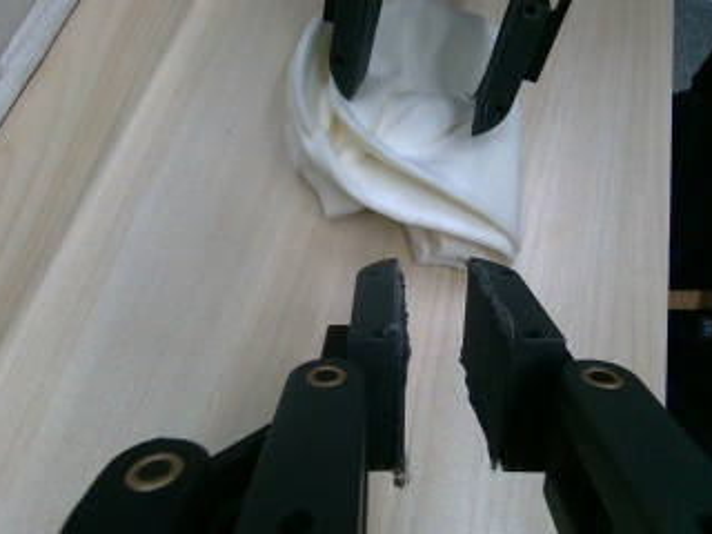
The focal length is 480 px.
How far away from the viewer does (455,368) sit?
0.512 feet

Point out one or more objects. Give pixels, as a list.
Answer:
- cloth (421,167)

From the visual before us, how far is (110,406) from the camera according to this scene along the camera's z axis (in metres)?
0.146

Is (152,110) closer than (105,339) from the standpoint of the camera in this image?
No

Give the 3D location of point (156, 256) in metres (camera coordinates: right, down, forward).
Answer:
(-0.064, -0.003, 0.161)

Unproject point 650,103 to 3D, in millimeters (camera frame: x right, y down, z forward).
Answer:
(127, -71, 199)

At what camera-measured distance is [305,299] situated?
160 mm

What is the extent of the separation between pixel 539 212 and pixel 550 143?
0.032 metres

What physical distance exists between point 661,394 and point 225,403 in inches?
5.68

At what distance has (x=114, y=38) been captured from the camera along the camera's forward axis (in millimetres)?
187

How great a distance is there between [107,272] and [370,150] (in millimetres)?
92

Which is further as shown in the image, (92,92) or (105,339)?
(92,92)

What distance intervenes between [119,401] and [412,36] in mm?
151

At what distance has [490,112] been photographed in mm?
140

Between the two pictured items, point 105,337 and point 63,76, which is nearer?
point 105,337

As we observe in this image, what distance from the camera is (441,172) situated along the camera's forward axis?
0.153 metres

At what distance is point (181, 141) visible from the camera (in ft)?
0.577

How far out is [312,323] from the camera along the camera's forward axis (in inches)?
6.21
